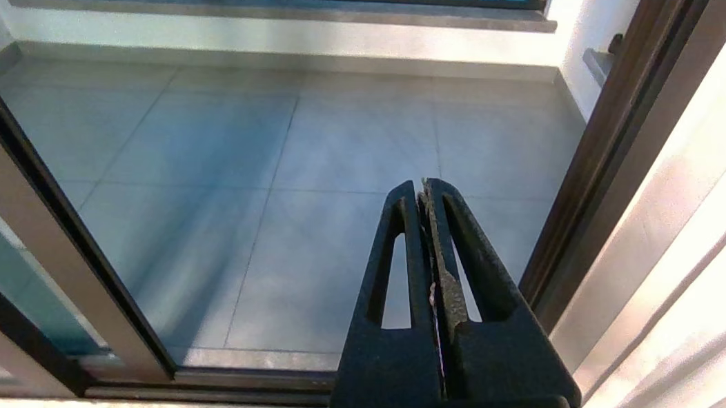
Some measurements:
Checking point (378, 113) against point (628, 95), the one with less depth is point (628, 95).
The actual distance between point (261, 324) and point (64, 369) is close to 43 cm.
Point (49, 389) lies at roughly 102 cm from the camera.
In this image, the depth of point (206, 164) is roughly 162 cm.
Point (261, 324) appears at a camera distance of 119 cm.
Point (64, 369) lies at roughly 99 cm from the camera.
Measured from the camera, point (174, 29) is 201 cm away.
